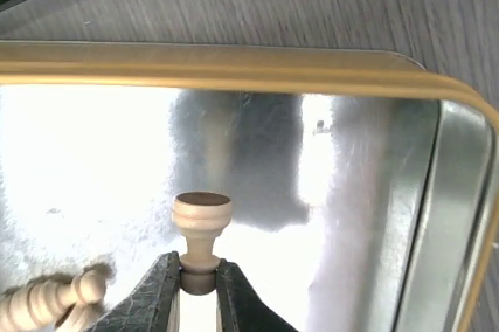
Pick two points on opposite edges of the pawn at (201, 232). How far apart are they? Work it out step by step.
True size ≈ 2.8 cm
Edges: (201, 192), (201, 294)
Apparent size = 294 − 192 = 102 px
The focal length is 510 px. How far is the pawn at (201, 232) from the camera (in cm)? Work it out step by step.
Distance = focal length × true size / apparent size = 510 × 2.8 / 102 = 14.0 cm
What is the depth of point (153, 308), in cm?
10.2
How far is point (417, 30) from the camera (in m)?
0.158
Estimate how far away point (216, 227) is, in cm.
13.4
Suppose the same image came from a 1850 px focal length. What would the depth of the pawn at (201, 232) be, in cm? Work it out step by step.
Distance = focal length × true size / apparent size = 1850 × 2.8 / 102 = 50.8 cm
